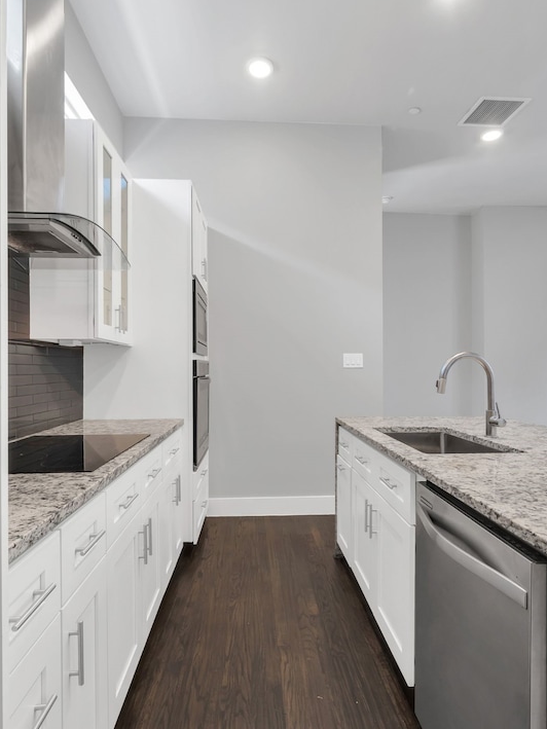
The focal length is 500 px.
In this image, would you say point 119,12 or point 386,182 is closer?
point 119,12

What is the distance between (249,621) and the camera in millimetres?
2152

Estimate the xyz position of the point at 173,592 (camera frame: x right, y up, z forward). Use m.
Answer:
(-0.49, -1.12, 2.43)

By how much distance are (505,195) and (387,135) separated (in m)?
2.19

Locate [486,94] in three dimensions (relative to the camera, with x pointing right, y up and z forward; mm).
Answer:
(1428, 1809, 3339)

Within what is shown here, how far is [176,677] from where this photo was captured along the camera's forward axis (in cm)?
177

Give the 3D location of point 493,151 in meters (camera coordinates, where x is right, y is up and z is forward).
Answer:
(1.89, 1.83, 4.29)

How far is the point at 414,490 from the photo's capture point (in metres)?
1.50

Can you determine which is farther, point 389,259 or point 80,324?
point 389,259

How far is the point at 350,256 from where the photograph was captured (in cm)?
379

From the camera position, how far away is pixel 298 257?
3.77 meters

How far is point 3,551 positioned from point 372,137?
3840mm

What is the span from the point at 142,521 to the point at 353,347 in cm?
240

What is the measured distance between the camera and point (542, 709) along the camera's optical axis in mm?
832

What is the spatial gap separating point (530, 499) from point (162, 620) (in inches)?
67.9

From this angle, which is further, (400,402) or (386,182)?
(400,402)

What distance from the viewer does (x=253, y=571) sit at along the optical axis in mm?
2688

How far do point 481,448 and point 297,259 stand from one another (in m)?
2.21

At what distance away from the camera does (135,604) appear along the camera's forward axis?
1.65 meters

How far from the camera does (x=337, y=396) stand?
3.79m

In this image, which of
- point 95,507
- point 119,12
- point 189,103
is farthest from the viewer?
point 189,103

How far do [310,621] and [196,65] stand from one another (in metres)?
3.13

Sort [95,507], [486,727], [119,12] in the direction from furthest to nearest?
[119,12] > [95,507] > [486,727]
